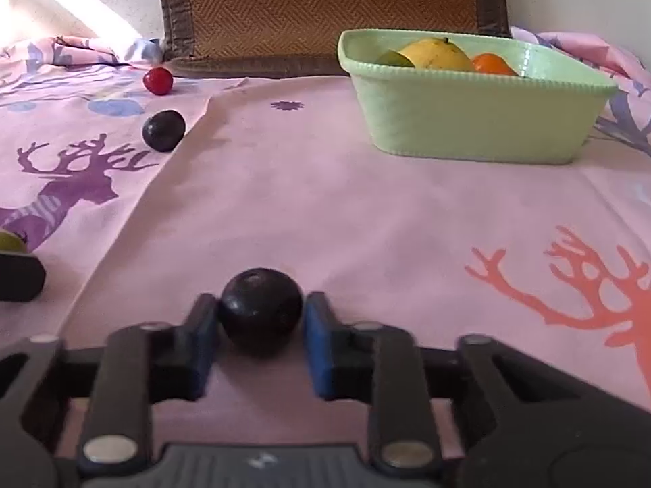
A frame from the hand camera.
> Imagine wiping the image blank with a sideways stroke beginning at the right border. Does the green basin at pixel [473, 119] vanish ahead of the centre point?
Yes.
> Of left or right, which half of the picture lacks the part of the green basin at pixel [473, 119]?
Left.
